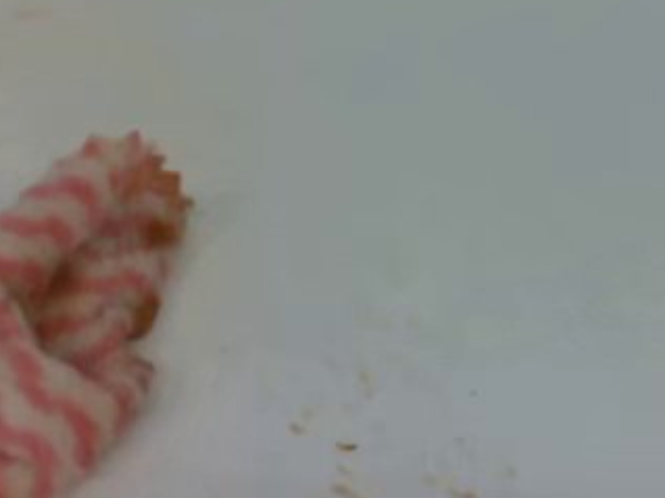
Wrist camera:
Looking through the camera, the surface at (345, 321) is about 0.412 m away.
The surface at (238, 123) and the surface at (345, 321) sit about 0.125 m from each other.
Between the surface at (478, 338) and the surface at (651, 103), the distance is 0.181 m.
